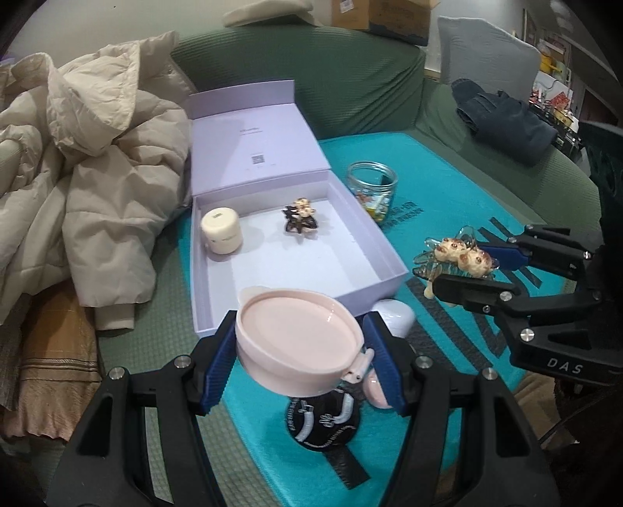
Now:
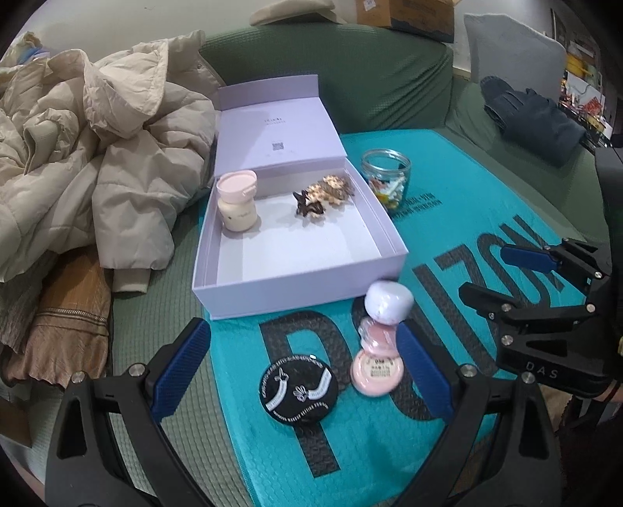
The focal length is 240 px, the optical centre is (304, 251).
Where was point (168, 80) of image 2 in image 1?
[139, 88]
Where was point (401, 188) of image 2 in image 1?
[386, 201]
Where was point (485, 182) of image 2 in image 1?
[460, 185]
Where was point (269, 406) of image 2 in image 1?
[299, 438]
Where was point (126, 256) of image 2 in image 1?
[108, 292]
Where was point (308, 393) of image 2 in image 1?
[334, 419]
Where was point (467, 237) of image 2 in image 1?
hidden
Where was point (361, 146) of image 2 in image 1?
[338, 153]
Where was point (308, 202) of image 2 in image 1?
[296, 220]
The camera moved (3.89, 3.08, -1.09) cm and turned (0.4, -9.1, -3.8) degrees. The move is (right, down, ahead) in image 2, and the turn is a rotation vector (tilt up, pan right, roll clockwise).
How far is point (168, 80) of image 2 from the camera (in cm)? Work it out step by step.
Same point in image 1: (139, 88)
Lens distortion: too large to triangulate
Estimated depth ≈ 34.1 cm
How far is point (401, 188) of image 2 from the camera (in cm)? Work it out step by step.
Same point in image 1: (386, 201)
Lens distortion: too large to triangulate
Estimated depth ≈ 32.4 cm
